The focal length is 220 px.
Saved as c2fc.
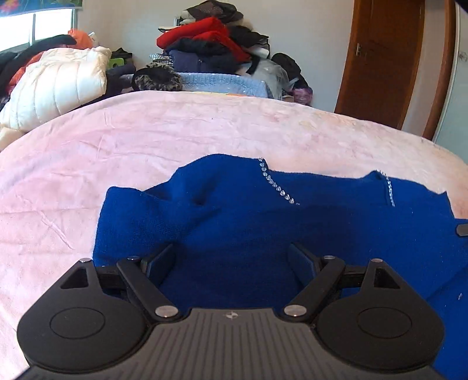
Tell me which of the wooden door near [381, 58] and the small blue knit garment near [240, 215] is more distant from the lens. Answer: the wooden door
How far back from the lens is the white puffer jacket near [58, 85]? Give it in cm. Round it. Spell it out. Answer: thirty-four centimetres
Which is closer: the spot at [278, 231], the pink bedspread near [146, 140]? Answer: the spot at [278, 231]
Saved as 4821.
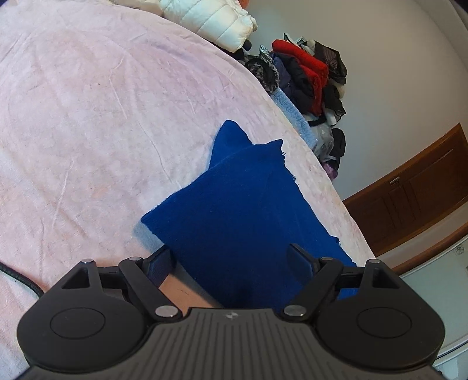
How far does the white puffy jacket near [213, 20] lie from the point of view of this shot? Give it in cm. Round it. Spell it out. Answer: forty-six centimetres
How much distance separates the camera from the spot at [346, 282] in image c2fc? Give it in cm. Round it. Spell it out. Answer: nine centimetres
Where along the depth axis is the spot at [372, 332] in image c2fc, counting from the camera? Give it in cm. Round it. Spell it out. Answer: four centimetres
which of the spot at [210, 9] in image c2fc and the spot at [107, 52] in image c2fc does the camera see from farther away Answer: the spot at [210, 9] in image c2fc
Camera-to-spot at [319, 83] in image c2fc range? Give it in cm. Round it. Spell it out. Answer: one hundred ninety-two centimetres
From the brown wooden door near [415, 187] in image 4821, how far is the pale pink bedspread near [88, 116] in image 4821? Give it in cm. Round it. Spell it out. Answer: two hundred seventy-seven centimetres
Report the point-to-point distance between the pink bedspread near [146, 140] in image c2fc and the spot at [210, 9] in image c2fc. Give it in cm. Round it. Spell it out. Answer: one hundred sixty-seven centimetres
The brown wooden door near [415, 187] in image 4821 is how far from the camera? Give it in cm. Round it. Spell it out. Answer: one hundred eighty-two centimetres
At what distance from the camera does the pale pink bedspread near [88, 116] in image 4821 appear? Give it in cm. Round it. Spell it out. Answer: fourteen centimetres
